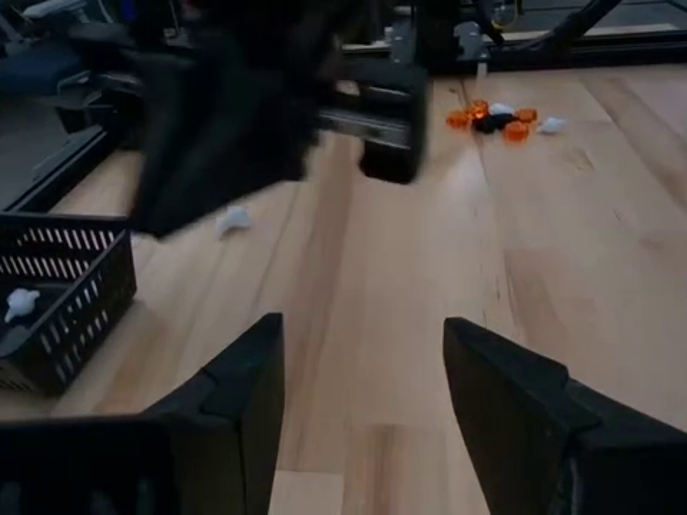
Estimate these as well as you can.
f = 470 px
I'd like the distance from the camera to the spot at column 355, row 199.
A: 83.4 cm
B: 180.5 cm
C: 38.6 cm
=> C: 38.6 cm
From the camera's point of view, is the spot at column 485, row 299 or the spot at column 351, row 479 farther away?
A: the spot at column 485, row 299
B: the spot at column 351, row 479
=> A: the spot at column 485, row 299
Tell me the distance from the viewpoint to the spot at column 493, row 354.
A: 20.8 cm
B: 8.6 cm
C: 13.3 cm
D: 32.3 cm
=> B: 8.6 cm
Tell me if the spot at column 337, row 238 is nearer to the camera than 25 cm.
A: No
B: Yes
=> A: No
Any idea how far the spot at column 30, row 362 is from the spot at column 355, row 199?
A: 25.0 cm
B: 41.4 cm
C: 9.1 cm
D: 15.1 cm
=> A: 25.0 cm
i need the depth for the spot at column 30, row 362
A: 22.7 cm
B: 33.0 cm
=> A: 22.7 cm
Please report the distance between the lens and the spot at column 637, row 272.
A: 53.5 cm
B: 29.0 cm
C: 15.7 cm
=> B: 29.0 cm
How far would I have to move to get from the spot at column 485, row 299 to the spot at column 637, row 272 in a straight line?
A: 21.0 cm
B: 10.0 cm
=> B: 10.0 cm
